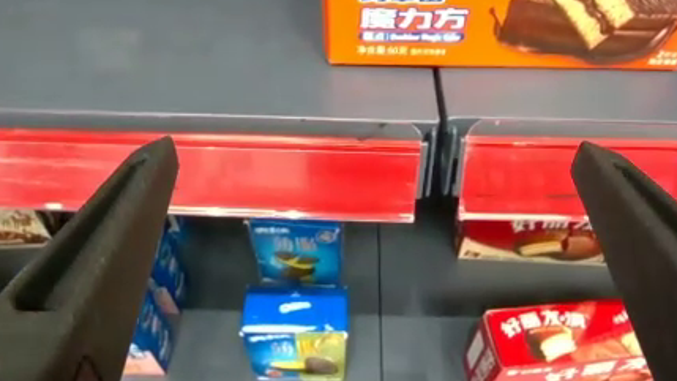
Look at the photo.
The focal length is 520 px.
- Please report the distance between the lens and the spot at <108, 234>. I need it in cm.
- 9.0 centimeters
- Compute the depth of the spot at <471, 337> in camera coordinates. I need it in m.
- 0.562 meters
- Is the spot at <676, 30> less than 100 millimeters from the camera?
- no
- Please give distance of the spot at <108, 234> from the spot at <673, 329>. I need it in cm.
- 9.8 centimeters
